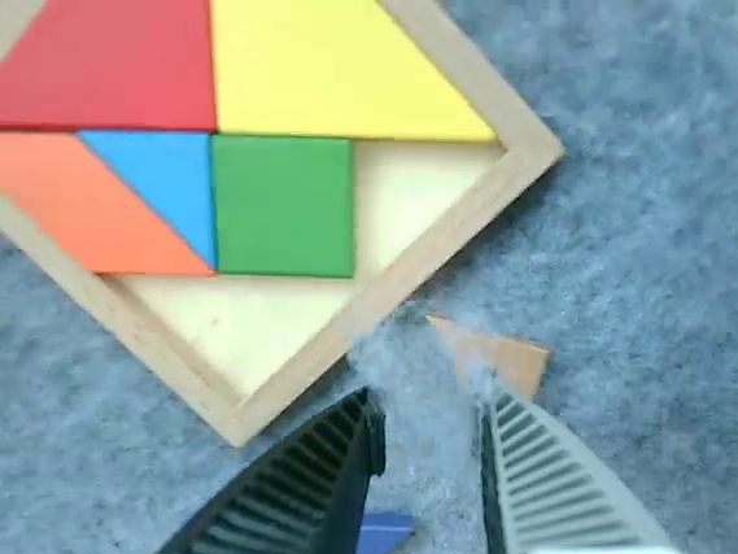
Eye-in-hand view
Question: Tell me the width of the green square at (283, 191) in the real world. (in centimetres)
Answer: 3.4 centimetres.

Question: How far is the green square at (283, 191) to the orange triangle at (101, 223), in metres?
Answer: 0.048 metres.

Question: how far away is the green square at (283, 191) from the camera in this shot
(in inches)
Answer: 5.7 inches.

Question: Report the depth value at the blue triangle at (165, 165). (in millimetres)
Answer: 145 millimetres.

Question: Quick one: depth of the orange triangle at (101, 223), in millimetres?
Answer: 150 millimetres.

